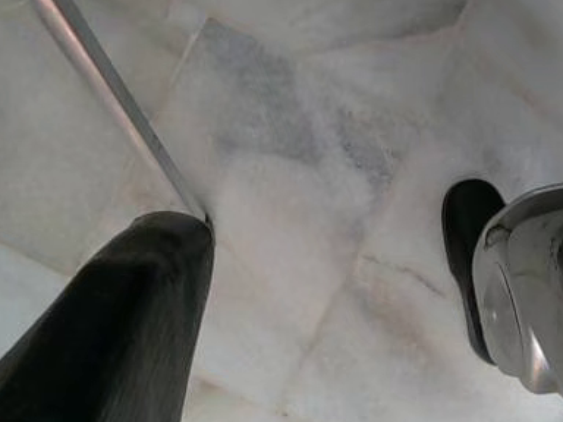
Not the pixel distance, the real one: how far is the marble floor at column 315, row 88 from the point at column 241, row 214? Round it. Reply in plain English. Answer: Measured in 3D, the distance from the marble floor at column 315, row 88 to the point at column 241, row 214 is 16 cm.
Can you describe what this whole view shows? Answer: The camera looks at a pale, polished stone-like surface with grey patches and faint brownish veins. A dark, tapering shape with a thin metallic strip beside it comes in from the left. On the right is a shiny silver object next to a rounded black piece.
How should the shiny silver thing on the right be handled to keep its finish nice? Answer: Gently, avoiding scratches and fingerprints.
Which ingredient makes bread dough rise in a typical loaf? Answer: Yeast.
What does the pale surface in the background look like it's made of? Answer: It looks like polished marble or a similar veined stone.
